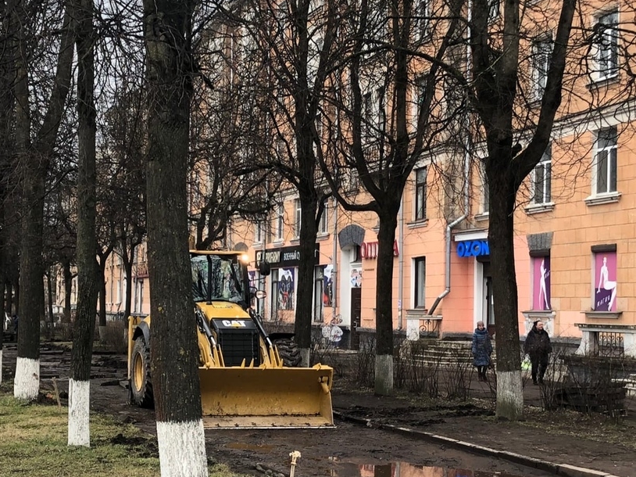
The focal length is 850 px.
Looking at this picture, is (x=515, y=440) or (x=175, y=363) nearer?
(x=175, y=363)

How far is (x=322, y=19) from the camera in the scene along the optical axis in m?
14.4

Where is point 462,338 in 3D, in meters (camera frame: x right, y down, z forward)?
(5.08, 3.50, 29.70)

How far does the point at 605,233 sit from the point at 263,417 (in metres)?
14.6

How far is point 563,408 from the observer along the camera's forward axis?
14.8 metres

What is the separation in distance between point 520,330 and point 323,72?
17.6 m

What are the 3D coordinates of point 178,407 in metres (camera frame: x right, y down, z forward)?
(-1.14, 1.38, 6.80)

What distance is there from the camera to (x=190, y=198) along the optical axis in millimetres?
25173

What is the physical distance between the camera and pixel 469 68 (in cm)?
1588

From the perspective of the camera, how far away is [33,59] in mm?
8355

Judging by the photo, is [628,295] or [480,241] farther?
[480,241]

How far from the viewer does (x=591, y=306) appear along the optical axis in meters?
24.7

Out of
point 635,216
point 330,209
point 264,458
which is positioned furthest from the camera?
point 330,209

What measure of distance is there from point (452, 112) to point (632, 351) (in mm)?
9063

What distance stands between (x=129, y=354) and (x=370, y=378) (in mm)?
5861

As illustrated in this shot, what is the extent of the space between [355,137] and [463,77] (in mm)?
3432

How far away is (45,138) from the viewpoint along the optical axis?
535 inches

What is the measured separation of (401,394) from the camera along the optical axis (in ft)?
59.2

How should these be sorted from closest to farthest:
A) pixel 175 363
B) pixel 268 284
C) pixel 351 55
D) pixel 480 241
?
pixel 175 363 < pixel 351 55 < pixel 480 241 < pixel 268 284

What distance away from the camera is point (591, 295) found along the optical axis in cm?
2479

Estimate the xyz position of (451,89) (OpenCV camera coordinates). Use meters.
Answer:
(2.27, -2.52, 14.66)

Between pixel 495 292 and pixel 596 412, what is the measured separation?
108 inches

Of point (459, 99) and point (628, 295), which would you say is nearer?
point (459, 99)
